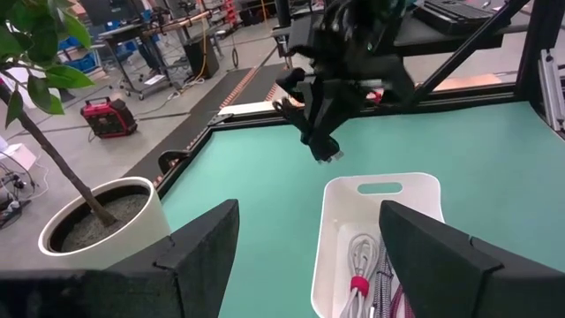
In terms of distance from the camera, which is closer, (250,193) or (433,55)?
(250,193)

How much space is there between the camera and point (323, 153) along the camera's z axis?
0.364m

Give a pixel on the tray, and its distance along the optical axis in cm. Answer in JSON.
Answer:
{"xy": [348, 219], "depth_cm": 40.9}

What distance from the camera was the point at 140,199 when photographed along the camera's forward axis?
41.5cm

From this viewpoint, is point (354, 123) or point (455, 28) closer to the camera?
point (354, 123)

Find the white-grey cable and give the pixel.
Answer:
(357,267)

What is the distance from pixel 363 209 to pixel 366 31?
9.17 inches

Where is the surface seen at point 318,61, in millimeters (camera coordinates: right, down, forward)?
(39, -118, 334)

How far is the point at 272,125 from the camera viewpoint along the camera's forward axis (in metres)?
0.799

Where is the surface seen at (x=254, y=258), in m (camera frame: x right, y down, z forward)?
(-0.045, 0.142, 0.423)

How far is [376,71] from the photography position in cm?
29.1

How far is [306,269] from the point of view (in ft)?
1.261

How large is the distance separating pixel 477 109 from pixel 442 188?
0.922ft

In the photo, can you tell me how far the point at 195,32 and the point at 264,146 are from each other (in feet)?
16.946

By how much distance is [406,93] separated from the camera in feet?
1.008

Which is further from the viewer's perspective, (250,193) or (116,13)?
(116,13)

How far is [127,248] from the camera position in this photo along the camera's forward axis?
0.341 m

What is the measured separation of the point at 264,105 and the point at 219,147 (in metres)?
0.235

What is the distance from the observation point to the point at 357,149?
60.2 centimetres
